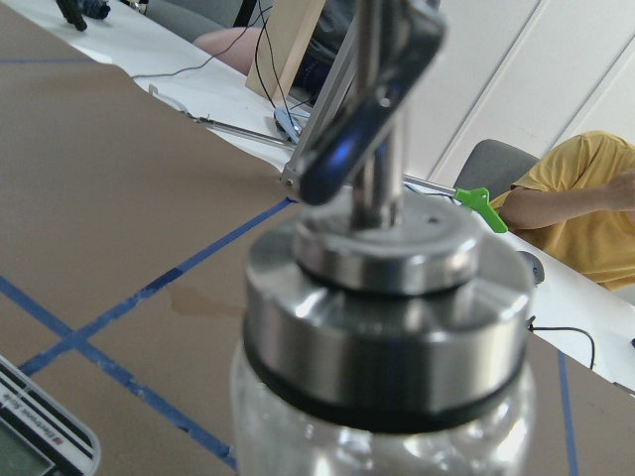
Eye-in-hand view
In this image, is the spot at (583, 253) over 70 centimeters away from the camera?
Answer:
yes
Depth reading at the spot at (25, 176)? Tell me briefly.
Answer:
38.0 centimeters or so.
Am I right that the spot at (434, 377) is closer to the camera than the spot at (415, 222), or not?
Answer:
yes
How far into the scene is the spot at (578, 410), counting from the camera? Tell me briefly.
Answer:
About 56.0 centimeters from the camera.
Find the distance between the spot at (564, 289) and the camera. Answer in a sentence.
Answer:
It's 115.0 centimeters away.
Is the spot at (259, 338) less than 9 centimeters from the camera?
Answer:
no
